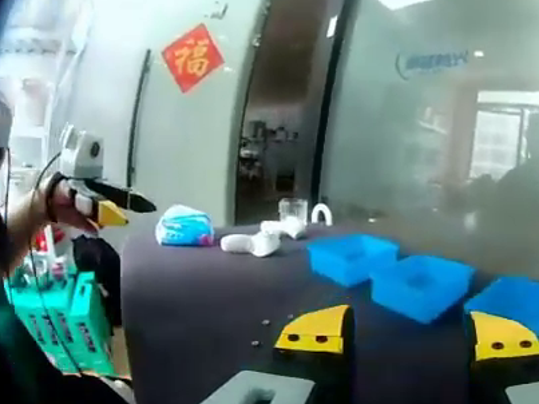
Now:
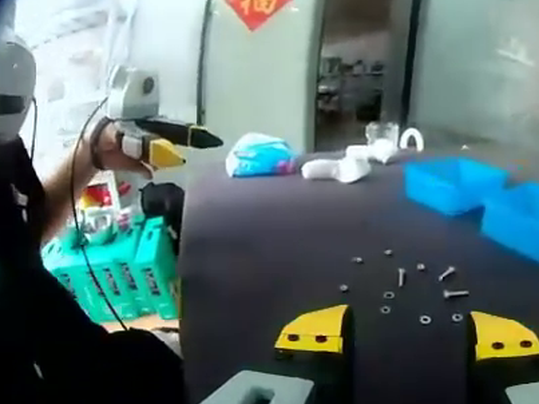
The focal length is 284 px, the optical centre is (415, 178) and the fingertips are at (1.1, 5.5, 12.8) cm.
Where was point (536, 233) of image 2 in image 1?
[420, 298]
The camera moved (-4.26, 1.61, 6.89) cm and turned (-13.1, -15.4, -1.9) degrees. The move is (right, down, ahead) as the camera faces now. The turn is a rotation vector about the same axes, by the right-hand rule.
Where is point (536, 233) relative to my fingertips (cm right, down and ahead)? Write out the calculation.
Same point in image 1: (420, 298)
Lens distortion: too large to triangulate
Depth ≈ 31.9 cm
Right of the camera ≈ 14.8 cm
Down from the camera ≈ 6.7 cm
From the fingertips = (right, down, depth) − fingertips = (14.8, 6.7, 31.9) − (1.1, 5.5, 12.8) = (13.7, 1.2, 19.1) cm
Between the fingers? no
